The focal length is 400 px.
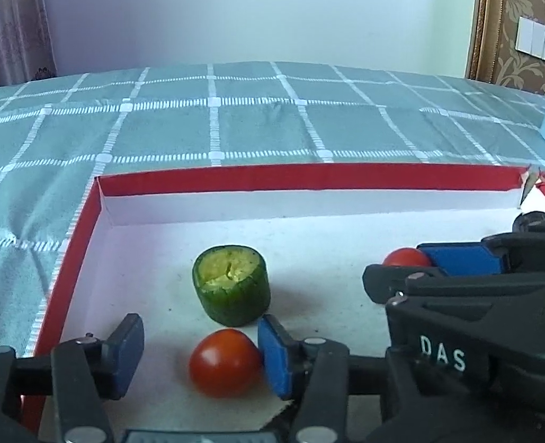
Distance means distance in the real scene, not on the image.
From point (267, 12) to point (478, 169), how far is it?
0.872 metres

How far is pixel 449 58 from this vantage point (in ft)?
3.093

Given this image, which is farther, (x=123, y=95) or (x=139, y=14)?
(x=139, y=14)

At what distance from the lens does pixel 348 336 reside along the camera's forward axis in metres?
0.176

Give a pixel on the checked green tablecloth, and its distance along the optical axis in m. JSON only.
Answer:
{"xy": [213, 126], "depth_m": 0.352}

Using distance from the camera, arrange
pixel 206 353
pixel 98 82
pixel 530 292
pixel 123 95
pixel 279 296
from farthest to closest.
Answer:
1. pixel 98 82
2. pixel 123 95
3. pixel 279 296
4. pixel 206 353
5. pixel 530 292

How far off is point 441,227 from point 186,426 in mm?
199

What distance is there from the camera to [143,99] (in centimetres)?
39.6

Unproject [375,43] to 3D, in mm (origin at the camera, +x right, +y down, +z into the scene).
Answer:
(292, -470, 961)

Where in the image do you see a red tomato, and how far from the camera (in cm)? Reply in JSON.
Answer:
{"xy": [225, 362], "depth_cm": 13.8}

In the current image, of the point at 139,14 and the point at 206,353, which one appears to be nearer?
the point at 206,353

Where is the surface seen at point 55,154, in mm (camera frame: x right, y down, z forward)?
(-182, -59, 296)

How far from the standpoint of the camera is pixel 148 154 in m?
0.304

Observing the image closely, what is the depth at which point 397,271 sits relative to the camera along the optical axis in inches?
6.67

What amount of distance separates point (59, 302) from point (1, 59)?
3.600 ft

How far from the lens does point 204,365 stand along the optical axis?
0.139m

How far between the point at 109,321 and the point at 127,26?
107.2cm

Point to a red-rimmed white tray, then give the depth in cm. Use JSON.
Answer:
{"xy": [76, 237], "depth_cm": 17.1}

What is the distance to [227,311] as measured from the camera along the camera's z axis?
0.165 meters

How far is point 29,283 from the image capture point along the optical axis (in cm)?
18.3
